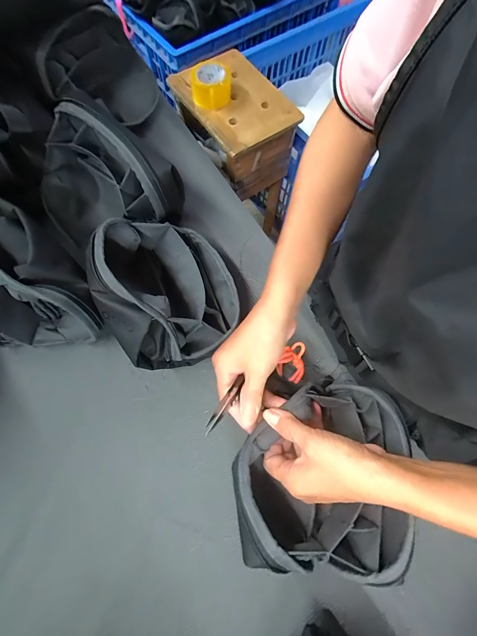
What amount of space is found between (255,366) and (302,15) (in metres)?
1.493

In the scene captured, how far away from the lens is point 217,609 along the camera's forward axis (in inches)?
11.91

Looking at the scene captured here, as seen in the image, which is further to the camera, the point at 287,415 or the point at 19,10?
the point at 19,10

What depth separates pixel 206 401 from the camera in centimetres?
36.6

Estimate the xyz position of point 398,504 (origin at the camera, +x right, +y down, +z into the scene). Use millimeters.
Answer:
(116, 135, 219)

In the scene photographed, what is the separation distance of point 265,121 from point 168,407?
2.649ft

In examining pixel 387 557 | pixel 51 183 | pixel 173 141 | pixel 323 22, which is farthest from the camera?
pixel 323 22

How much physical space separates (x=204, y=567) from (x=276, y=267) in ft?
1.035

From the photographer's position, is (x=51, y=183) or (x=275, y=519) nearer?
(x=275, y=519)

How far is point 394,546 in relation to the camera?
0.875 feet

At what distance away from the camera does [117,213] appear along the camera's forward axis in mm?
431

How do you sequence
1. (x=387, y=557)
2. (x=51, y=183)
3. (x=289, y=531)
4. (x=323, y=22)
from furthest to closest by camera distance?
(x=323, y=22)
(x=51, y=183)
(x=289, y=531)
(x=387, y=557)

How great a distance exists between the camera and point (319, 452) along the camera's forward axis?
240 mm

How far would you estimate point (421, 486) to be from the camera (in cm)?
21.3

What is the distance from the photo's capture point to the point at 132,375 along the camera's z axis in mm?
369

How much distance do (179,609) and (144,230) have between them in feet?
1.296

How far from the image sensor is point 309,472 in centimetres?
24.2

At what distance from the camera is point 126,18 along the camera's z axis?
1.165 m

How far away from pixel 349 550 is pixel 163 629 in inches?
7.90

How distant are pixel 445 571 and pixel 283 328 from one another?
1.063 feet

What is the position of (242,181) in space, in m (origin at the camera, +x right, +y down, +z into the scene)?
(0.012, -0.422, 0.934)

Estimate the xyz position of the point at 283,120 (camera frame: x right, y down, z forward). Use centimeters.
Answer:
(12.4, -54.2, 83.0)

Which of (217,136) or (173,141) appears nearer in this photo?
(173,141)
